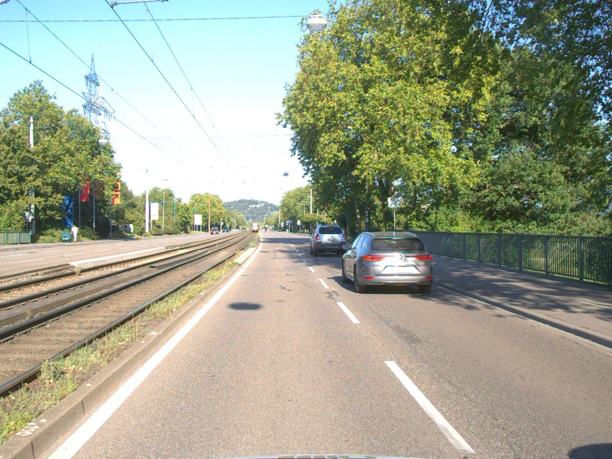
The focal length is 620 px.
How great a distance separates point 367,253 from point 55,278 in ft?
36.1

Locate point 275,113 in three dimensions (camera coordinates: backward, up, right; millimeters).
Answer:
(-45268, 8125, -2230)

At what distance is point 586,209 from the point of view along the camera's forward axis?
72.6ft

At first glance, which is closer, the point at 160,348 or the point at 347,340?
the point at 160,348

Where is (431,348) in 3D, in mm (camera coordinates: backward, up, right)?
(-8028, -1465, 1621)

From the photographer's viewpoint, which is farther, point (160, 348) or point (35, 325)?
point (35, 325)

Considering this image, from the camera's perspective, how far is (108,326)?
31.7 ft

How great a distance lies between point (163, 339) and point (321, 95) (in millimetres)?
37736

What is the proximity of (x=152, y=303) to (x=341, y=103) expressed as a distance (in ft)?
111

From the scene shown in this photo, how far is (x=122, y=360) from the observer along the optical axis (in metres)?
6.38

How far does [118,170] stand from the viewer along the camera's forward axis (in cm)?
6577

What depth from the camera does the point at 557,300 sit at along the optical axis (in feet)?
41.3

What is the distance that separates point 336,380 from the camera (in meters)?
6.30

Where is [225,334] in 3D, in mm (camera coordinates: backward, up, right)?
(-8874, -1444, -1155)

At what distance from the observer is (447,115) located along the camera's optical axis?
55.6 metres

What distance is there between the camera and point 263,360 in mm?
7152

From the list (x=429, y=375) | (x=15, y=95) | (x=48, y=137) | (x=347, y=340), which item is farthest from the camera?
(x=15, y=95)

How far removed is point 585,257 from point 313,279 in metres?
7.56

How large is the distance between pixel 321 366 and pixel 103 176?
6466 centimetres

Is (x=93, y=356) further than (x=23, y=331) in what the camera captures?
No

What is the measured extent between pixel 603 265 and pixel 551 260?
2925mm

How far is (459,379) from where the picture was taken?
653cm

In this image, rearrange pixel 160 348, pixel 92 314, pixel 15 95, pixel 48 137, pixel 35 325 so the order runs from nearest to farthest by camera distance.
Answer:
pixel 160 348
pixel 35 325
pixel 92 314
pixel 48 137
pixel 15 95
